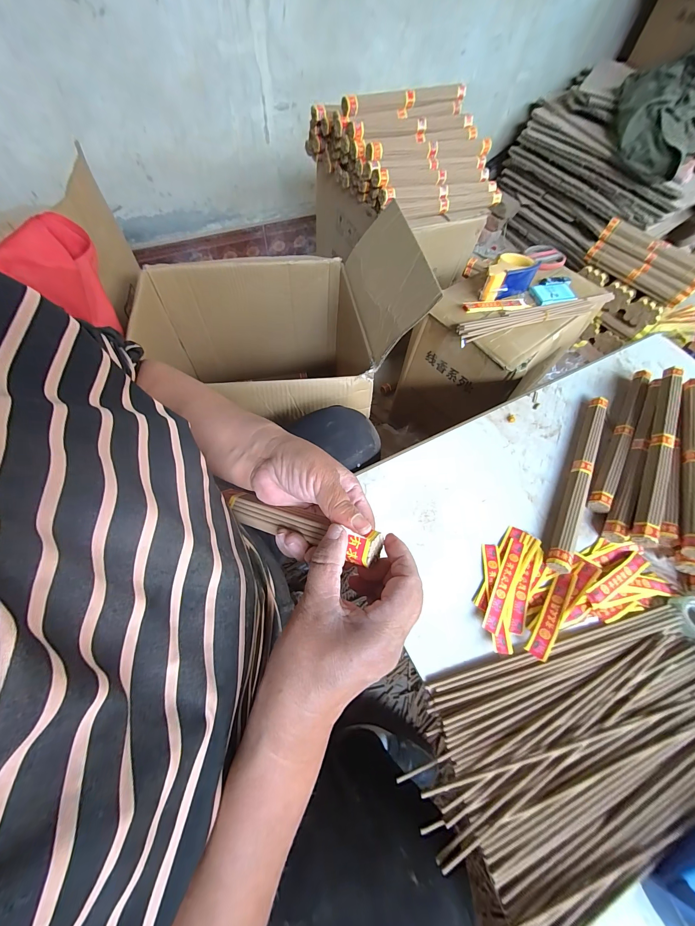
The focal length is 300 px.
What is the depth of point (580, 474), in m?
0.433
